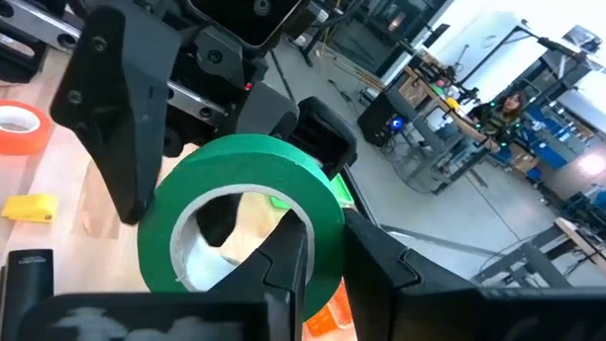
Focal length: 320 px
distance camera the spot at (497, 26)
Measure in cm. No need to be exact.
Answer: 431 centimeters.
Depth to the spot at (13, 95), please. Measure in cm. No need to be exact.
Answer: 38 centimeters.
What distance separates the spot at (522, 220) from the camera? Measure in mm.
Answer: 4364 millimeters.
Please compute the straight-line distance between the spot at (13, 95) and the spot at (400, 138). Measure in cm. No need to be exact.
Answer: 367 centimeters.
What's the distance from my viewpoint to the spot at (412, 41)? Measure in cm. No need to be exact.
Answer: 469 centimeters.
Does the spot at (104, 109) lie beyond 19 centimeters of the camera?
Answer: No.
